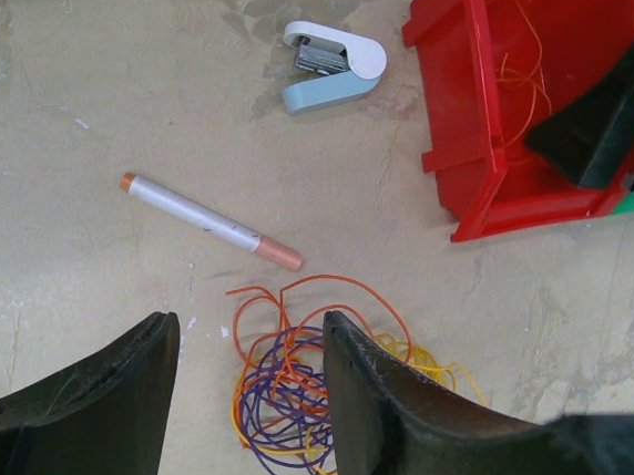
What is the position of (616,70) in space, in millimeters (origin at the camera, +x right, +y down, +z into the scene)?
(163, -91, 274)

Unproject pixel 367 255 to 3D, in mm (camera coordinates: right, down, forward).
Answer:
(34, 12, 332)

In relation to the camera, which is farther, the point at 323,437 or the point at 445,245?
the point at 445,245

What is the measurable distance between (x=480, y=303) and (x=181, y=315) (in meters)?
0.213

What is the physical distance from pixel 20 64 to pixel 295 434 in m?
0.289

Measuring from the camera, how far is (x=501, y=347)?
361mm

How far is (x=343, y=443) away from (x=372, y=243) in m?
0.231

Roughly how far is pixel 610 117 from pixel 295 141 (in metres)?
0.177

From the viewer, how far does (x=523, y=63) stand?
1.182 ft

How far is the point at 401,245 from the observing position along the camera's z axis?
33.9cm

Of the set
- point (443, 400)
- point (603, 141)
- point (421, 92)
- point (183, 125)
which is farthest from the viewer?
point (421, 92)

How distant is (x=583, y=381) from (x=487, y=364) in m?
0.086

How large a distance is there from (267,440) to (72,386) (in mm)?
244

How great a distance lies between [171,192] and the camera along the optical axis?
288mm

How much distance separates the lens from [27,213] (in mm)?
269

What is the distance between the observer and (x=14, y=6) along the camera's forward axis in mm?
269

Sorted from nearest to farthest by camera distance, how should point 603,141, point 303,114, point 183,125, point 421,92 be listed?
point 603,141, point 183,125, point 303,114, point 421,92

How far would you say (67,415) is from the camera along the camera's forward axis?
0.065m

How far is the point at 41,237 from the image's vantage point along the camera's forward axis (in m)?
0.272

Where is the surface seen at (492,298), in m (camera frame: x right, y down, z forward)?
(0.127, 0.045, 0.360)

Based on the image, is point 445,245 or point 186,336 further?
point 445,245

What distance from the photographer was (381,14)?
1.107ft

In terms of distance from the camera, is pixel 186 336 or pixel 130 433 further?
pixel 186 336
